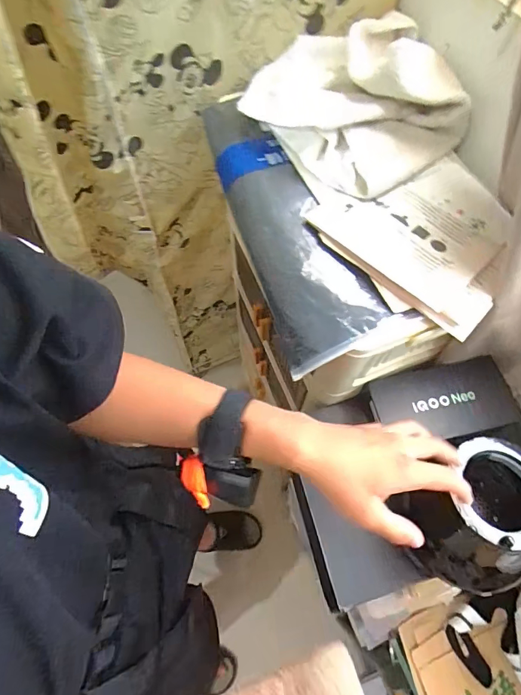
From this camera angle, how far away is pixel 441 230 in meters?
0.45

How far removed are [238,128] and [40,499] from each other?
0.46m

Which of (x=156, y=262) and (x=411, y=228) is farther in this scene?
(x=156, y=262)

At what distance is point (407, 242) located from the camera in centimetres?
44.1

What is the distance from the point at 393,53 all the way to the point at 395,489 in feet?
1.50

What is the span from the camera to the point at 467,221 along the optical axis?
467mm

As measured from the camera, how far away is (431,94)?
494mm

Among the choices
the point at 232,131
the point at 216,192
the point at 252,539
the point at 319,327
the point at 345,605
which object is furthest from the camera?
the point at 252,539

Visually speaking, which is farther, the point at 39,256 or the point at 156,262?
the point at 156,262

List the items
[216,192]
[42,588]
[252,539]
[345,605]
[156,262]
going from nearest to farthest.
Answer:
[42,588] → [345,605] → [216,192] → [156,262] → [252,539]

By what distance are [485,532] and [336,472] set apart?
192 mm

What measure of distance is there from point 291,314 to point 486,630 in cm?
56.5

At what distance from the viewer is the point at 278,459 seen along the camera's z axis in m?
0.32

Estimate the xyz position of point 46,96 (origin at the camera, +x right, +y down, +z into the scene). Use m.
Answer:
(-0.312, -0.369, 0.591)

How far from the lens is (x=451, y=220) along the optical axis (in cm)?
46.6

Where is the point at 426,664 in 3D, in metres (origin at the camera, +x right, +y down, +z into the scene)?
(0.229, 0.433, 0.583)

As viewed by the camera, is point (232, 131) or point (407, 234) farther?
point (232, 131)

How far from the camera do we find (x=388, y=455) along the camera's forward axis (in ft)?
1.08

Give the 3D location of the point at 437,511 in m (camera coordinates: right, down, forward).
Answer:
(0.194, 0.178, 0.452)

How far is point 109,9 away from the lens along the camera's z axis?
38.3cm

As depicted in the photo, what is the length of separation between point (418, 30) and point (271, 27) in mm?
191

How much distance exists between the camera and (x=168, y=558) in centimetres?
49.4

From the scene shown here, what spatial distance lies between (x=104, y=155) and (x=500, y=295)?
1.708ft
